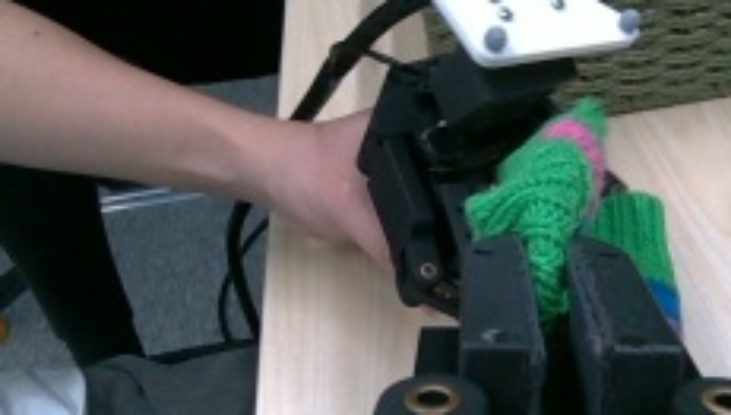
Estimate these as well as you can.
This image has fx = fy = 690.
Camera-to-pixel (628, 391) range?
a. 41 mm
b. 72 mm
-> b.
How far back from the lens is the green knit @ (545, 194)?
a. 220 mm
b. 121 mm
-> b.
In this image, which is closer: pixel (726, 261) or pixel (390, 102)?
a. pixel (726, 261)
b. pixel (390, 102)
-> b.
Is pixel (691, 270) set back farther from the camera than pixel (61, 194)?
a. Yes
b. No
-> b.
